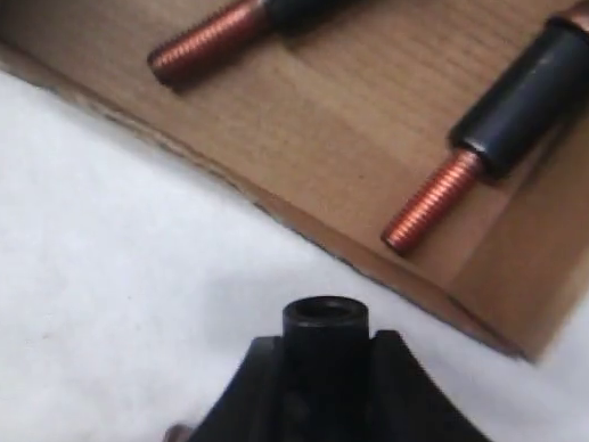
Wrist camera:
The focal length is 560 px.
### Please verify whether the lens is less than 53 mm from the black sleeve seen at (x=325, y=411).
No.

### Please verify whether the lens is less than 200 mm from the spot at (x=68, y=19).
Yes.

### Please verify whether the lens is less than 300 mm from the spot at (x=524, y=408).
Yes.

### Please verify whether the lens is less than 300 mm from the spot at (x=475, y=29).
Yes.

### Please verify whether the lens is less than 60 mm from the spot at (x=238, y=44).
No.

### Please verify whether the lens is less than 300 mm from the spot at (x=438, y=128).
Yes.

